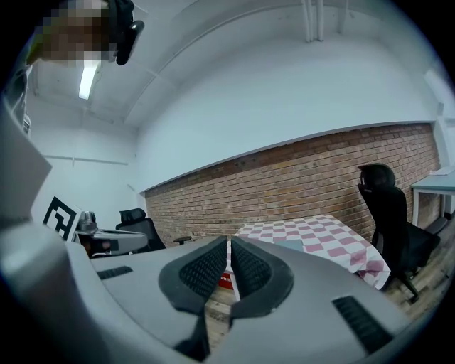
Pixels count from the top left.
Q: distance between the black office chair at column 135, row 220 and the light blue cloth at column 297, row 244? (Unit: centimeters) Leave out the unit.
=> 158.4
